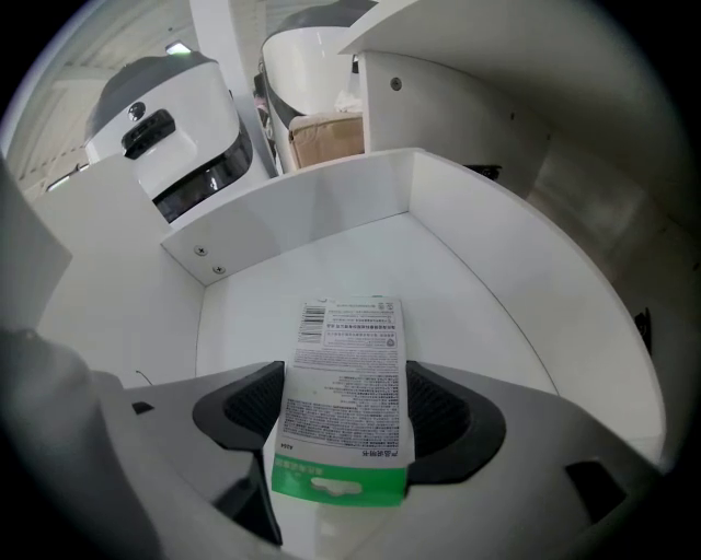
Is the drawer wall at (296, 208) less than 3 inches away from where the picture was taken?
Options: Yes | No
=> No
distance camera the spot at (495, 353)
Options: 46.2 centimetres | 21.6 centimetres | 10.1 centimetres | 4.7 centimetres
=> 10.1 centimetres
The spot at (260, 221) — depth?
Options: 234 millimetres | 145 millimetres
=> 145 millimetres
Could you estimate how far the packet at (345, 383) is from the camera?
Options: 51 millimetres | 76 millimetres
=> 76 millimetres
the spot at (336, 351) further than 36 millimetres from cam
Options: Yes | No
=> Yes
